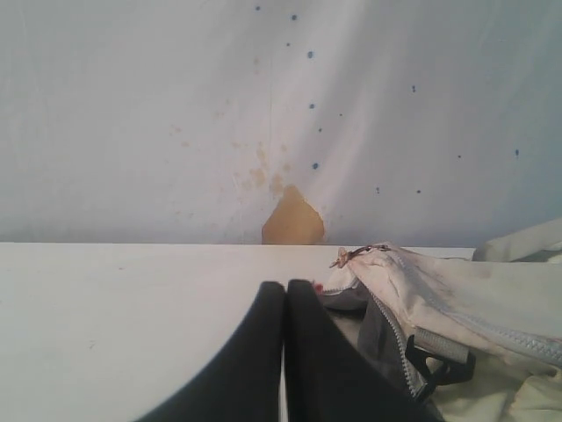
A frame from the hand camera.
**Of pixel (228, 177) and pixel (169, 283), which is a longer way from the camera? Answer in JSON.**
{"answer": "pixel (228, 177)"}

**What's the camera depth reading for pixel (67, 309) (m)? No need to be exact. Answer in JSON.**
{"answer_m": 0.57}

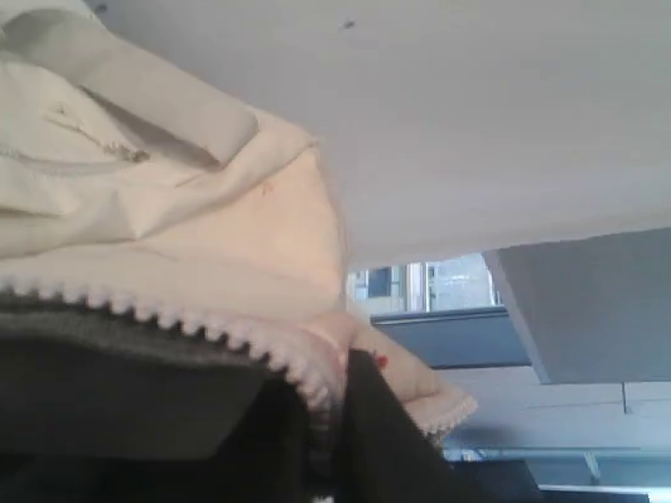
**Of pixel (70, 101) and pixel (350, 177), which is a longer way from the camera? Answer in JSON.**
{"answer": "pixel (350, 177)"}

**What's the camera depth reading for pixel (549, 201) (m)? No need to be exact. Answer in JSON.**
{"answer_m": 0.70}

